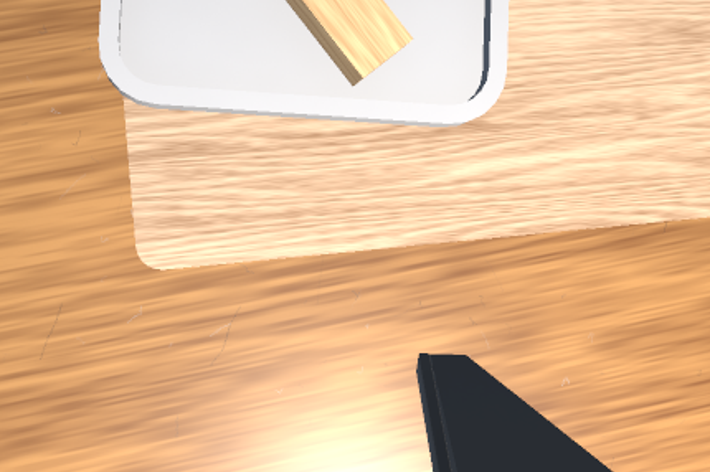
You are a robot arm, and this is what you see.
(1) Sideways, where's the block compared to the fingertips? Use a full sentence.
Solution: Laterally, the block lies away from the gripper tips by 1.6 inches right.
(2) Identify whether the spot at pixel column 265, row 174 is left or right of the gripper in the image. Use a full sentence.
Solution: To center on the spot at pixel column 265, row 174, the arm must translate right.
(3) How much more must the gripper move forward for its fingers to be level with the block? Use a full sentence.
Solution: In the pointing direction, the distance still to close between the jaws and the block is 8.7 inches.
